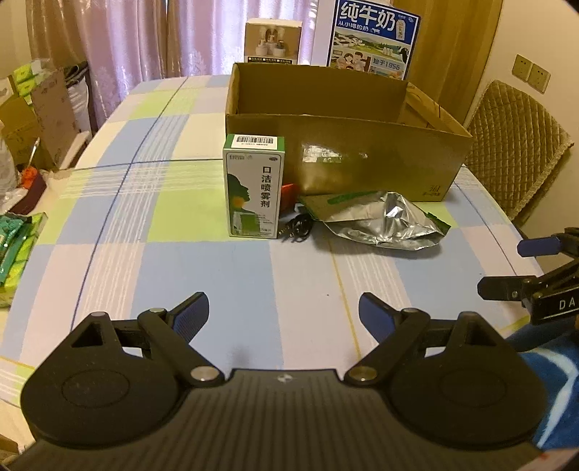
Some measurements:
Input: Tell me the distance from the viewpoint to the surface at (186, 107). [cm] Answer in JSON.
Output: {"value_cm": 52.9}
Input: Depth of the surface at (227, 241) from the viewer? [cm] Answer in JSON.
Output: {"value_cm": 30.1}
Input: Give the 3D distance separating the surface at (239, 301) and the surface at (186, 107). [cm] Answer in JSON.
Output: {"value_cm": 47.3}
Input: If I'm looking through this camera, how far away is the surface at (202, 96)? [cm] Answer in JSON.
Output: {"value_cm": 57.0}
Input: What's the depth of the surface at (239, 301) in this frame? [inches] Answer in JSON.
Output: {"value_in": 10.0}
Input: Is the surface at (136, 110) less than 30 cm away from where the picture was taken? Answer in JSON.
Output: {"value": false}
